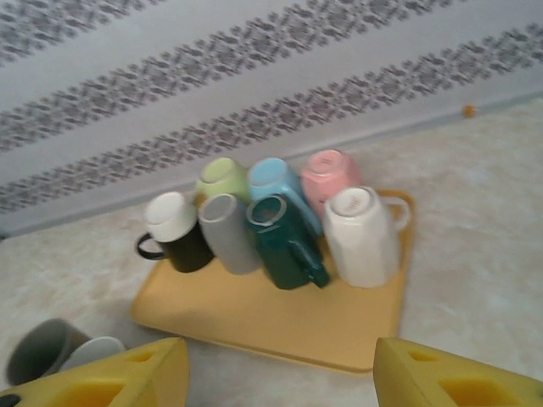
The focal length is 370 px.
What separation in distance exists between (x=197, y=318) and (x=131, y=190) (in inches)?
15.32

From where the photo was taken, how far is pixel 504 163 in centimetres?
51.0

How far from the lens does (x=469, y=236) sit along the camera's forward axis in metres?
0.452

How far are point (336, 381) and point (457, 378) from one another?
0.358 m

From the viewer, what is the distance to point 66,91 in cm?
63.7

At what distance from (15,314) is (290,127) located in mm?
587

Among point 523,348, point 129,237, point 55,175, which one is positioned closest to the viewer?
point 523,348

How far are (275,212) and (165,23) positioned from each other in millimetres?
346

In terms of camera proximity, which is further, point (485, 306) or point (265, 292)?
point (265, 292)

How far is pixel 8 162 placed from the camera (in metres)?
0.747

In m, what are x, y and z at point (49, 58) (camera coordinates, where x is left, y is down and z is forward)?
(0.352, -0.231, 0.598)

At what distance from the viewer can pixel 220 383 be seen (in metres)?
0.431

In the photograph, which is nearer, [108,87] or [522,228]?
[522,228]

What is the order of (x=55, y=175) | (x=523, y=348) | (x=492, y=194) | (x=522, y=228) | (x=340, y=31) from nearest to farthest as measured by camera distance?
(x=523, y=348) < (x=522, y=228) < (x=492, y=194) < (x=340, y=31) < (x=55, y=175)

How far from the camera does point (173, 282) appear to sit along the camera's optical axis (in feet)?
1.858

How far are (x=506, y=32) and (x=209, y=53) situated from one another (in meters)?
0.449

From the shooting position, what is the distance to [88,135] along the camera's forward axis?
0.698 m

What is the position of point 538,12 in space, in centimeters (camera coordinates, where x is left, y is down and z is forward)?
(-38.3, -27.4, 52.9)

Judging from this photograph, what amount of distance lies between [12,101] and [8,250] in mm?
342

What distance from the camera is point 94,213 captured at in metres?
0.810

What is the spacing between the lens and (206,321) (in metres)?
0.497

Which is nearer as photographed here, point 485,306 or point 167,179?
point 485,306

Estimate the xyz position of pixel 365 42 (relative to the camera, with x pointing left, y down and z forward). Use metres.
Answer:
(-0.144, -0.244, 0.568)
